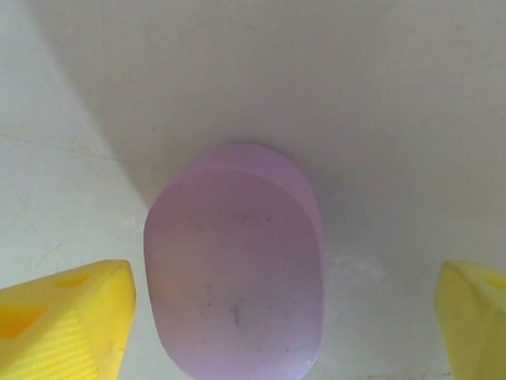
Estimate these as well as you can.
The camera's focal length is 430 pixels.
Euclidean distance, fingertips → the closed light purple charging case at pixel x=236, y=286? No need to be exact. Around 0.01 meters.
